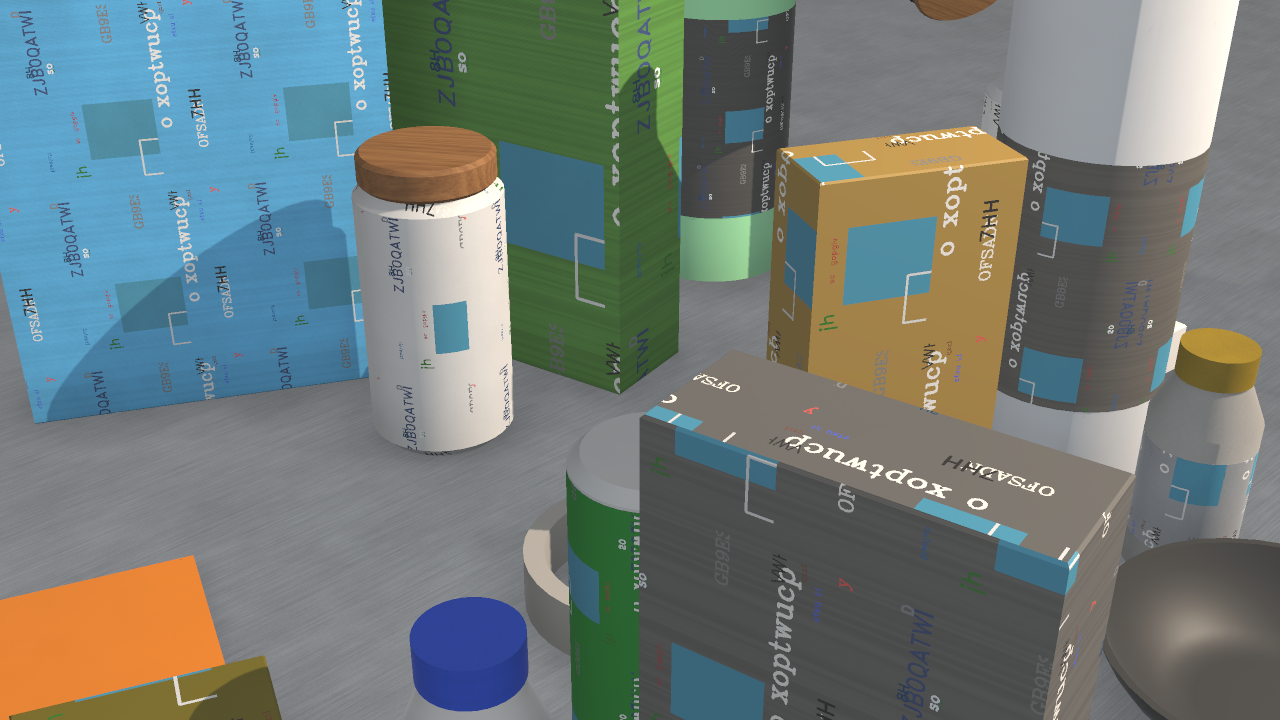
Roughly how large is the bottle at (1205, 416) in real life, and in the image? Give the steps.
Actual span ≈ 8.6 cm
Opposite edges: (1181, 540), (1223, 329)
Span in pixels = √((1223 − 1181)² + (540 − 329)²) = 215 px
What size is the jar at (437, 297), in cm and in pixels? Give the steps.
Actual span ≈ 15.1 cm
Opposite edges: (421, 126), (453, 453)
Span in pixels = √((453 − 421)² + (453 − 126)²) = 329 px
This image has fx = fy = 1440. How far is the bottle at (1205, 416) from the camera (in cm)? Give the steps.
Distance = focal length × actual span / span in pixels = 1440 × 8.6 / 215 = 57.6 cm
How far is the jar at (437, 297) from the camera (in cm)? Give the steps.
Distance = focal length × actual span / span in pixels = 1440 × 15.1 / 329 = 66.1 cm
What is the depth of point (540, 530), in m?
0.584
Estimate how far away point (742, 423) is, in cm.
32.3
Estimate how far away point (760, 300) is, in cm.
82.8
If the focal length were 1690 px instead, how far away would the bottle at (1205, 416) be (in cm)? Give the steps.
Distance = focal length × actual span / span in pixels = 1690 × 8.6 / 215 = 67.6 cm
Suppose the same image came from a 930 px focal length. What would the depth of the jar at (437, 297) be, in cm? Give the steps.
Distance = focal length × actual span / span in pixels = 930 × 15.1 / 329 = 42.7 cm
